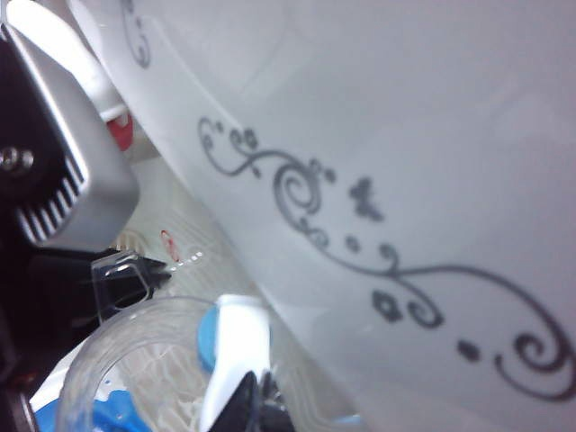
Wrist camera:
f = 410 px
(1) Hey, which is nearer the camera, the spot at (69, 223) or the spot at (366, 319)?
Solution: spot at (366, 319)
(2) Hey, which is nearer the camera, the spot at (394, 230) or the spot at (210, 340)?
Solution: spot at (394, 230)
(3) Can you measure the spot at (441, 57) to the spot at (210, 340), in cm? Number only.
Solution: 10.8
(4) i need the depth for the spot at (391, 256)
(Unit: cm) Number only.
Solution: 6.8
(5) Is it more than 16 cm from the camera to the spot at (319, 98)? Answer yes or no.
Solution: no
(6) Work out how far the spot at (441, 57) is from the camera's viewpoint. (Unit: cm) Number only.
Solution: 4.8
